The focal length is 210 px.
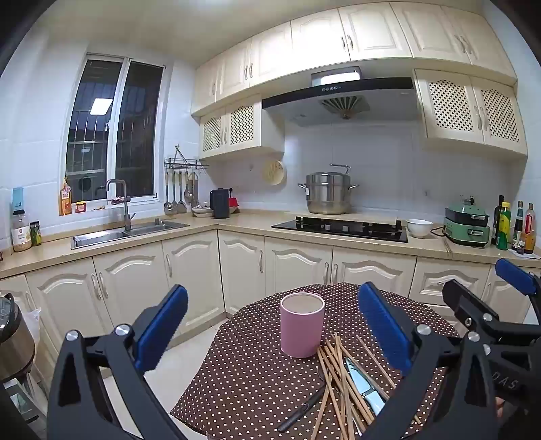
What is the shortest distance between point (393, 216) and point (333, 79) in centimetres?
92.6

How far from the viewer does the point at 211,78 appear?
1.450 metres

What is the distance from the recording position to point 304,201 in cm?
155.7

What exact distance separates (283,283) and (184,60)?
2218 millimetres

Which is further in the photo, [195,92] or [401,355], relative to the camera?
[195,92]

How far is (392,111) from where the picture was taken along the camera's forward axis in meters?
1.002

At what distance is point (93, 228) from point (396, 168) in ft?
7.040

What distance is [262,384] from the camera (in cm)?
27.4

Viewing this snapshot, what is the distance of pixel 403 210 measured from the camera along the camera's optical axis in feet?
3.784

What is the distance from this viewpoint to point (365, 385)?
0.797 feet

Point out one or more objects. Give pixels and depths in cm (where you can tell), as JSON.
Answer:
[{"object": "sink", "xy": [123, 234]}, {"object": "pink cup", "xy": [302, 325], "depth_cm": 32.0}, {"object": "dark slim utensil", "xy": [300, 409]}, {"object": "black stove", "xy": [342, 228], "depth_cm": 104.6}, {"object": "small table", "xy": [256, 365], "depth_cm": 32.0}, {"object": "kitchen counter", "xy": [236, 224], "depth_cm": 132.3}]

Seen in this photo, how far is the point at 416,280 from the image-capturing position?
739 mm

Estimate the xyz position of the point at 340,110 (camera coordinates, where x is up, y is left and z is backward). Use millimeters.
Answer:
(759, -447, -1149)

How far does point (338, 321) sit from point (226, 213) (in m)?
1.344

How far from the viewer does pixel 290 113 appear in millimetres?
1338

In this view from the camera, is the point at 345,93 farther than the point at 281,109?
No

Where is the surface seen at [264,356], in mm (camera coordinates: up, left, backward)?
(-248, 15, -346)

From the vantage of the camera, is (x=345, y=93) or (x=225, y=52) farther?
(x=225, y=52)
